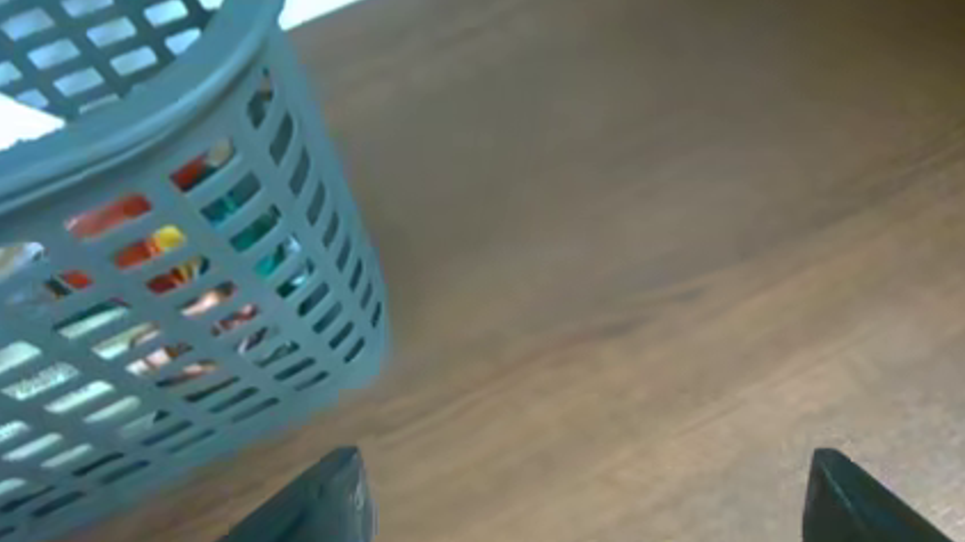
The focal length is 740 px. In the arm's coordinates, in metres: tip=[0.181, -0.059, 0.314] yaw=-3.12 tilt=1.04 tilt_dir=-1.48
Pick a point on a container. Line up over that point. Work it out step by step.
Container: pixel (94, 264)
Going straight down, the gripper lands: below the picture
Gap right in the picture: about -0.194 m
Gap up in the picture: about 0.109 m
Picture right, in the arm's axes = (cos(yaw), sin(yaw)) = (cos(-3.12), sin(-3.12)) = (-1.000, -0.022)
Picture up, in the arm's axes = (-sin(yaw), cos(yaw)) = (0.022, -1.000)
Move = gap right * picture right + gap up * picture up = -0.194 * (-1.000, -0.022) + 0.109 * (0.022, -1.000) = (0.196, -0.105) m
Goal = tip + move = (0.181, -0.059) + (0.196, -0.105) = (0.377, -0.164) m
Length of the move = sqrt(0.196^2 + (-0.105)^2) = 0.222 m
Lined up before moving (within 0.02 m)? 0.222 >= 0.02, so no
